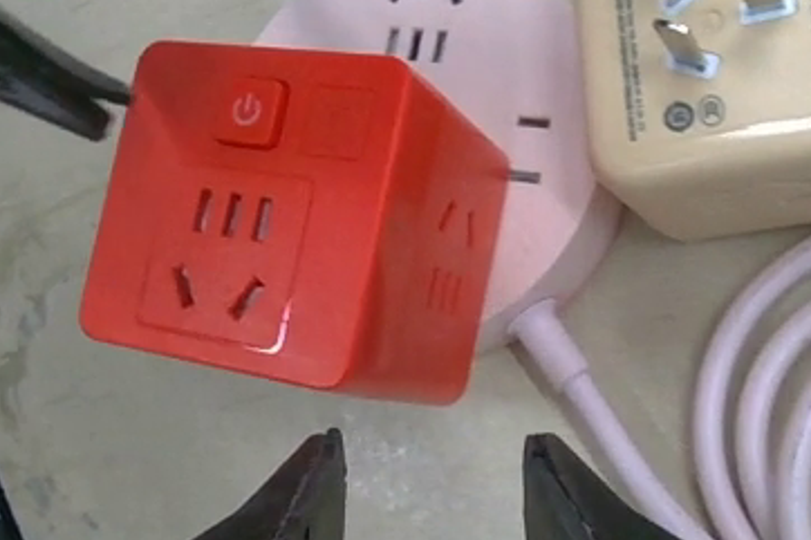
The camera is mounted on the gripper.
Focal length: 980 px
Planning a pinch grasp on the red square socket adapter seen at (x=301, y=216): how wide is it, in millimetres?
79 millimetres
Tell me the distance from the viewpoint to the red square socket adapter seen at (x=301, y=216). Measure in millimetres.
170 millimetres
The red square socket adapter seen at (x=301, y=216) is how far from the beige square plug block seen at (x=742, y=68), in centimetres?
8.3 centimetres
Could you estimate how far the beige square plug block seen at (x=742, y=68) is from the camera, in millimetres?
174 millimetres
